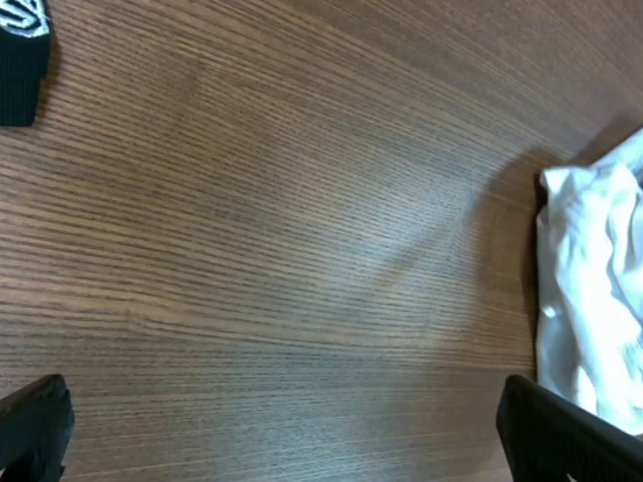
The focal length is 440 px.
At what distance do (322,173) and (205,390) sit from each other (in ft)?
0.344

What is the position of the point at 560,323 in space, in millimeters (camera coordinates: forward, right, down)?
(306, 159, 55)

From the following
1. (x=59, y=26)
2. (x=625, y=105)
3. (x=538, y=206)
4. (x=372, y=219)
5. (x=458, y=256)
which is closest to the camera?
(x=59, y=26)

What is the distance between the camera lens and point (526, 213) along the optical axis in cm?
28.8

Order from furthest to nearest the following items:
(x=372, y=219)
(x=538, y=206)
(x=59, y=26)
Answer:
1. (x=538, y=206)
2. (x=372, y=219)
3. (x=59, y=26)

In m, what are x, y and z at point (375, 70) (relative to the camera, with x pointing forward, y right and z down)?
(0.199, 0.024, -0.076)

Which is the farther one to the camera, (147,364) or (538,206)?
(538,206)

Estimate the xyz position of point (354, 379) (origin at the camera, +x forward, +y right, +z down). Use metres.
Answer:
(0.231, 0.017, 0.072)

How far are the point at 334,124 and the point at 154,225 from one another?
0.087 m

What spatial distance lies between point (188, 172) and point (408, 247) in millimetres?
122

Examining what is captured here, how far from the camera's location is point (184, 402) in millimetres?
178

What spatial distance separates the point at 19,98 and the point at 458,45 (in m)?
0.195

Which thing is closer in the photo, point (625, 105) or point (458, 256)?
point (458, 256)

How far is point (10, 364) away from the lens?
0.453 feet

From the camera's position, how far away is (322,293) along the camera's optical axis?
0.207m

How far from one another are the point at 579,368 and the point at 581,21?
0.216 metres

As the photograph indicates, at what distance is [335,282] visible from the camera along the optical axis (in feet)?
0.691

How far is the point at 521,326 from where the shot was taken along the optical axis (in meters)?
0.312

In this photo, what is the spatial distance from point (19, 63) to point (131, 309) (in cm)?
8.7

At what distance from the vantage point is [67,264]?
0.142 metres

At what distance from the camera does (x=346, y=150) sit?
0.199m

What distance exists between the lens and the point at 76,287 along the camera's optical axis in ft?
0.477

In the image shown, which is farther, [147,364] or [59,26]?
[147,364]
